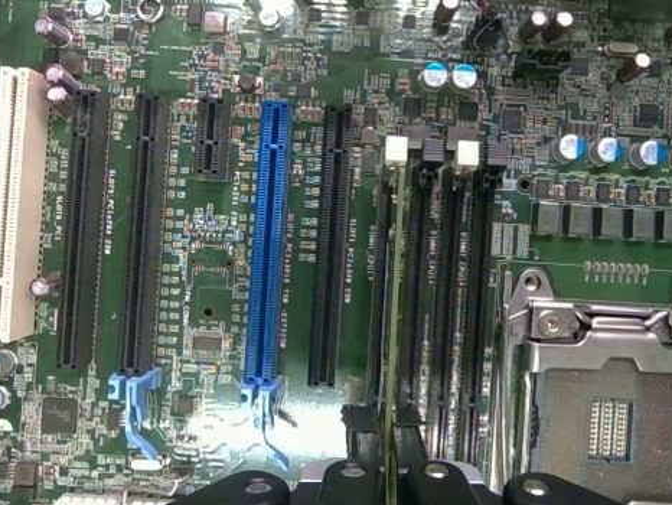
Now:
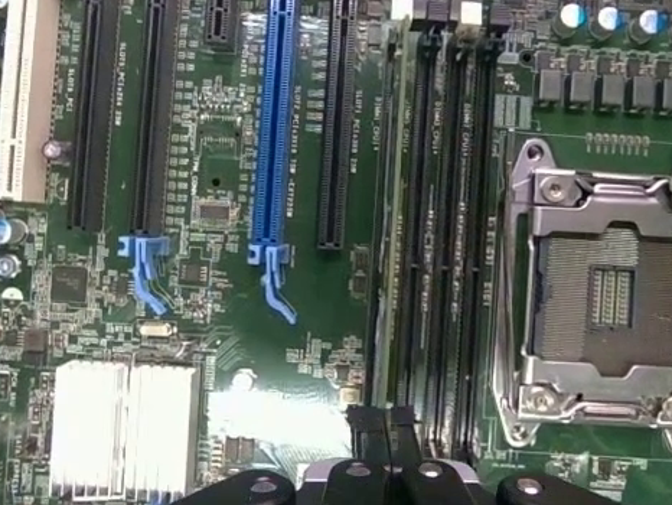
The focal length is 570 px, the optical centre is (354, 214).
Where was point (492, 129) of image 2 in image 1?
[489, 259]
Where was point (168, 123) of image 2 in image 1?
[158, 252]
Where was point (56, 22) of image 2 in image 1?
[44, 150]
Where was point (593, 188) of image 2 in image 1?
[591, 321]
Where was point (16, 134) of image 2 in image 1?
[3, 274]
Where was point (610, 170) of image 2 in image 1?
[609, 300]
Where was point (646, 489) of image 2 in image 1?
out of view
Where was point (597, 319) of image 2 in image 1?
[594, 451]
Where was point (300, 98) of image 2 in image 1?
[293, 227]
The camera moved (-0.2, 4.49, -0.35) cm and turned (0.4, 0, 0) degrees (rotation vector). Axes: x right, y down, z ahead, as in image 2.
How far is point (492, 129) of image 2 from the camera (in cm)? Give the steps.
In image 1: (489, 259)
Lens distortion: small
With the camera's turn undone = (489, 259) rotated by (-0.4, 0, 0) degrees = (489, 263)
Disparity in y = 263 - 129 = 134 px
Pixels from centre = 263 - 214 = 49 px
Depth = (focal length · move down - pixels from centre · move ahead) / disparity = (570 · 4.49 - 49 · (-0.35)) / 134 = (2559.3 - (-17.15)) / 134 = 2576.45 / 134 = 19.2 cm
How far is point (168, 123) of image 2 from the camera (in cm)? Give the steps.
In image 1: (158, 252)
Lens distortion: small
With the camera's turn undone = (158, 252) rotated by (-0.4, 0, 0) degrees = (158, 256)
Disparity in y = 256 - 123 = 133 px
Pixels from centre = 256 - 214 = 42 px
Depth = (focal length · move down - pixels from centre · move ahead) / disparity = (570 · 4.49 - 42 · (-0.35)) / 133 = (2559.3 - (-14.7)) / 133 = 2574 / 133 = 19.4 cm
